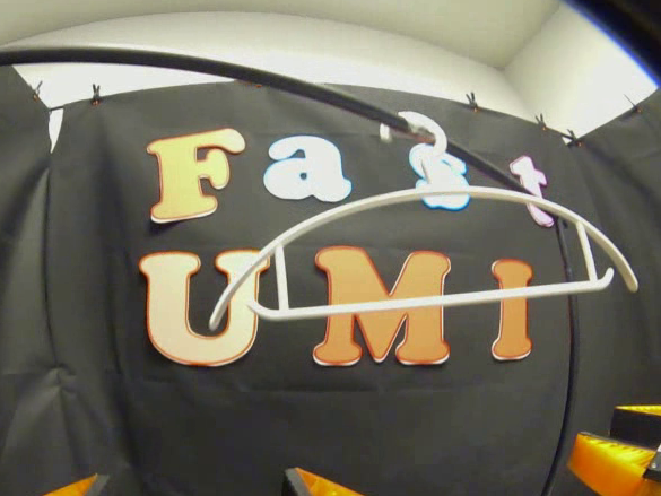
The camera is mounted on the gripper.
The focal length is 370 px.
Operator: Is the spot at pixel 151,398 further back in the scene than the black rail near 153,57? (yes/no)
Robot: yes
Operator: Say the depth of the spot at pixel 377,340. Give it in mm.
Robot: 876 mm
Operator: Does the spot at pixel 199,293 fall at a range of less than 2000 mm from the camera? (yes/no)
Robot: yes
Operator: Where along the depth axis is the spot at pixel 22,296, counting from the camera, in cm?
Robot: 65.5 cm
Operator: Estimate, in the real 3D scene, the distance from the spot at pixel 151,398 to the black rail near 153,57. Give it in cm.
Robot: 90.3 cm
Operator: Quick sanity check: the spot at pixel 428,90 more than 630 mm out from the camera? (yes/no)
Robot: yes
